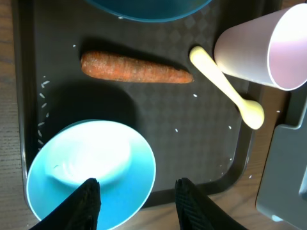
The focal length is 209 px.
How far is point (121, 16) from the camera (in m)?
0.16
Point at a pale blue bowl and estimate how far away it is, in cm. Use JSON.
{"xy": [93, 168], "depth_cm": 23.8}
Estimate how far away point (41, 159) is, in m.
0.18
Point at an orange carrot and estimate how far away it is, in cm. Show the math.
Location: (134, 68)
Edges: (134, 82), (138, 59)
Apparent size = √((138 - 134)² + (82 - 59)²) = 23 px
Actual size ≈ 2.3 cm
Depth = focal length × actual size / apparent size = 209 × 2.3 / 23 = 20.9 cm
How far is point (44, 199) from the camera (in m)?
0.20
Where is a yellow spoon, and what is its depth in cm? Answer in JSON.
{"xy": [230, 86], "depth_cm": 26.9}
